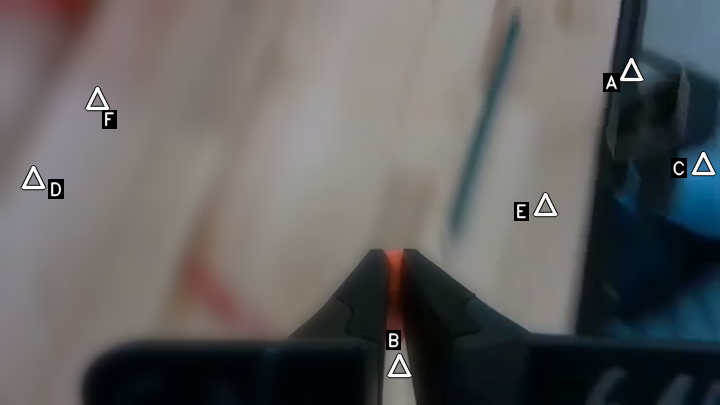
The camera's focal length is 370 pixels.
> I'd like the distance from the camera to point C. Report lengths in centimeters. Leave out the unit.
21.0
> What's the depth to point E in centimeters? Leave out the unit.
23.4
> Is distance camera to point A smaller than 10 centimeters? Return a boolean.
False
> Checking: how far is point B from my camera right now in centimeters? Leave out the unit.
20.1
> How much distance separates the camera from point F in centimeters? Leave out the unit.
19.6
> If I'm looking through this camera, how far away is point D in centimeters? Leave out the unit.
18.5
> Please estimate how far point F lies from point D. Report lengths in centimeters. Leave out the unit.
5.1
